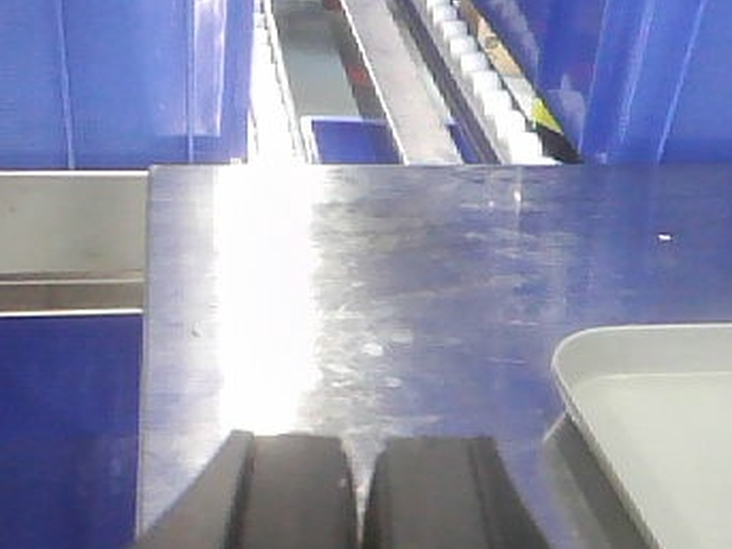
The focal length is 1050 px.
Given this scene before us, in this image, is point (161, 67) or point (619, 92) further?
point (619, 92)

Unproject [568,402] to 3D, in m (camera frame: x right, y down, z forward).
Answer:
(0.071, 0.045, 0.372)

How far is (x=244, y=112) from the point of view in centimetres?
59.3

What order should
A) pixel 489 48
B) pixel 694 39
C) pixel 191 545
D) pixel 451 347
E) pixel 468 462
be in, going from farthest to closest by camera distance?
pixel 489 48 > pixel 694 39 > pixel 451 347 > pixel 468 462 > pixel 191 545

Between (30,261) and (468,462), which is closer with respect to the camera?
(468,462)

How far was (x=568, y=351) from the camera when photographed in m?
0.394

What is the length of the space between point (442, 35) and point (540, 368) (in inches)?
20.74

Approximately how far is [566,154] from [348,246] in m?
0.245

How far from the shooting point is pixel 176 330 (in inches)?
16.68

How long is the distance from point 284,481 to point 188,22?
47.8cm

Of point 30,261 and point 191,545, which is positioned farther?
point 30,261

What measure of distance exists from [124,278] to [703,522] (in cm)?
40.5

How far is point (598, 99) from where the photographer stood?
644mm

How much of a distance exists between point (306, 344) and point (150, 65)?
8.69 inches

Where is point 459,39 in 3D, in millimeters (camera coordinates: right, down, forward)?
(79, -197, 881)

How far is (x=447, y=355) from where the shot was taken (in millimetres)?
420

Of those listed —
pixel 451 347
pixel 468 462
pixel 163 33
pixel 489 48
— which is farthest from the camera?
pixel 489 48

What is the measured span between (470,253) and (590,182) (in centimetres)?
12.6

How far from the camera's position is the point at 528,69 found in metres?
0.791

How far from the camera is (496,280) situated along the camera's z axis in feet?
1.583

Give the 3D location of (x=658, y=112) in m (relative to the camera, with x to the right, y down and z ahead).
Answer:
(0.172, -0.096, 0.627)

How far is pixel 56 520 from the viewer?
1119mm

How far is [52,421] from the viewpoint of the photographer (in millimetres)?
1206
